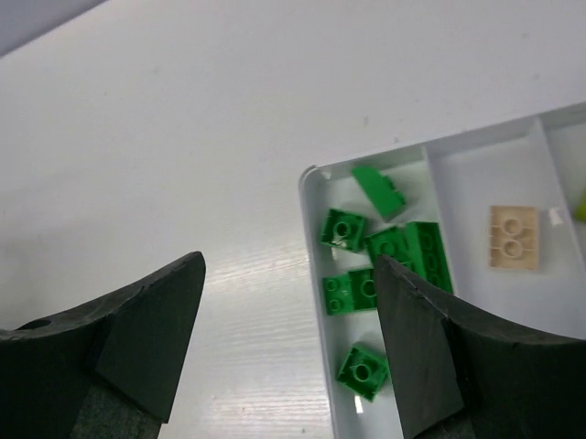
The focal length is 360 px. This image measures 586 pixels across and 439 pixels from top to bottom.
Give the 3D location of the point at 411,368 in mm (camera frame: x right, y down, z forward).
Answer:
(30, 41, 96)

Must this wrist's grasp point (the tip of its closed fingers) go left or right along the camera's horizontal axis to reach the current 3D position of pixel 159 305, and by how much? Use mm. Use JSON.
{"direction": "left", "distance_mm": 36}

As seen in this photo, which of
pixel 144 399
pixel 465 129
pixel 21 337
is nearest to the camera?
pixel 21 337

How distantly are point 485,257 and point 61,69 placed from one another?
0.581 meters

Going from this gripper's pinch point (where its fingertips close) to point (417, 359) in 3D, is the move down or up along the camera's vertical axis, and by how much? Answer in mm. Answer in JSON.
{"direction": "down", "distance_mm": 18}

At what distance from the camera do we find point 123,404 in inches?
3.32

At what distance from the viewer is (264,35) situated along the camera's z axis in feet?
1.289

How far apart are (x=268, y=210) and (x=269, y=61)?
0.164 meters

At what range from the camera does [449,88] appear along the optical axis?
12.41 inches

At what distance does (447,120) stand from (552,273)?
14.7 centimetres

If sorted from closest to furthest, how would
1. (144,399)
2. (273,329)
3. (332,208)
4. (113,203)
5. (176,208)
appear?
(144,399) → (332,208) → (273,329) → (176,208) → (113,203)

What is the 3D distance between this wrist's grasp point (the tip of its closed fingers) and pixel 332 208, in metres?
0.159

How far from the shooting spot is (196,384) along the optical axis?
0.349 meters

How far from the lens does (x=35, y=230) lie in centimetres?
46.5

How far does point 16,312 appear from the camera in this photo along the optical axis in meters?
0.451

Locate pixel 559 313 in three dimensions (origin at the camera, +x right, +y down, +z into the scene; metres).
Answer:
(0.188, 0.069, 0.257)

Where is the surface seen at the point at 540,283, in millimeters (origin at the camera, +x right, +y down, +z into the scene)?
(178, 49, 264)

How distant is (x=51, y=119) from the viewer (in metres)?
0.491

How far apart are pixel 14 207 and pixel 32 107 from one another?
0.478 ft

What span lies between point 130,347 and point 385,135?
0.288m

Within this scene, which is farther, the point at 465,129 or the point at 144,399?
the point at 465,129

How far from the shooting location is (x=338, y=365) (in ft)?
0.948

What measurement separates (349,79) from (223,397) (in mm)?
328

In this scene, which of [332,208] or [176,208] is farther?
[176,208]

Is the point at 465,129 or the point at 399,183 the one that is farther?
the point at 399,183

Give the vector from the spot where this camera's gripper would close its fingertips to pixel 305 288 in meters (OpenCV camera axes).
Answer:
(0.010, 0.046, 0.179)

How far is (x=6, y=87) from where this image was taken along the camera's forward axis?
537 millimetres
